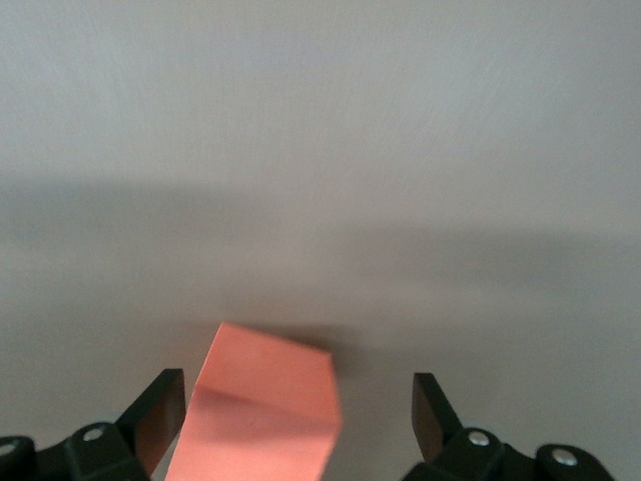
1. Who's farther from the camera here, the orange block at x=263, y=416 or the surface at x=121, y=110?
The surface at x=121, y=110 is more distant.
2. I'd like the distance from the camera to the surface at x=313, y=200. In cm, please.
It's 19.9 centimeters away.
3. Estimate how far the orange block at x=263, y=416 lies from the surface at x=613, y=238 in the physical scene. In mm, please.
About 208 millimeters apart.
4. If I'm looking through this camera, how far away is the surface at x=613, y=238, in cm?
Around 21.4 centimeters.
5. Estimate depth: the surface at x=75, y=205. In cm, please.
I'd estimate 19.3 centimeters.
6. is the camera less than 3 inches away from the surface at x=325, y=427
no
